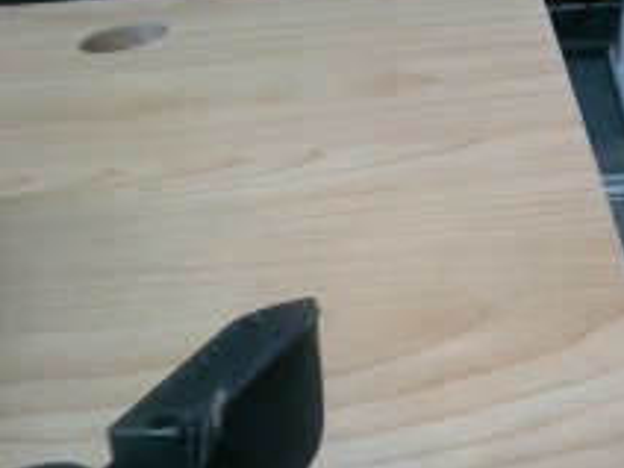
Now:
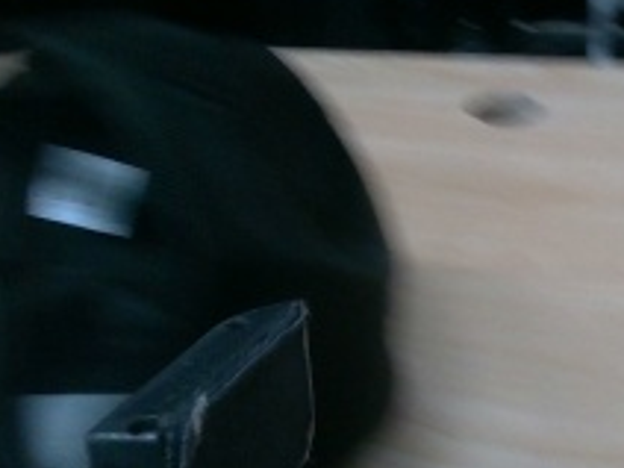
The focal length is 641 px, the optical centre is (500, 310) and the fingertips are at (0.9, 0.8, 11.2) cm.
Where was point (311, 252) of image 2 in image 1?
out of view
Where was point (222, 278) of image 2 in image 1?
out of view
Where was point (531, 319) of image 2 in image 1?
[113, 231]
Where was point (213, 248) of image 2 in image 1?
out of view
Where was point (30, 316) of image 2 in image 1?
out of view
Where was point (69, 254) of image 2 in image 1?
out of view
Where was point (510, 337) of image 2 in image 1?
[79, 255]
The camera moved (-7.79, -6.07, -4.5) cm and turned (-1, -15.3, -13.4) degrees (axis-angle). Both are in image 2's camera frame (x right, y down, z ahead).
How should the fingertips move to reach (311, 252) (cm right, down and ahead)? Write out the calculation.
In image 1: out of view, so can't triangulate
Depth by eye ≈ 17.5 cm
Right of the camera = (x - centre x) · depth / focal length = (311 - 500) · 17.5 / 641 = -5.2 cm
Down from the camera = (y - centre y) · depth / focal length = (252 - 310) · 17.5 / 641 = -1.6 cm
From the fingertips = (right, down, depth) - fingertips = (-5.2, -1.6, 17.5) - (0.9, 0.8, 11.2) = (-6.1, -2.4, 6.3) cm
Would the fingertips close on that exact spot? no
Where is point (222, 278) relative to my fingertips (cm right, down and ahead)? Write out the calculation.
In image 1: out of view, so can't triangulate
Depth by eye ≈ 15.4 cm
Right of the camera = (x - centre x) · depth / focal length = (222 - 500) · 15.4 / 641 = -6.7 cm
Down from the camera = (y - centre y) · depth / focal length = (278 - 310) · 15.4 / 641 = -0.8 cm
From the fingertips = (right, down, depth) - fingertips = (-6.7, -0.8, 15.4) - (0.9, 0.8, 11.2) = (-7.6, -1.6, 4.2) cm
Would the fingertips close on that exact spot? no
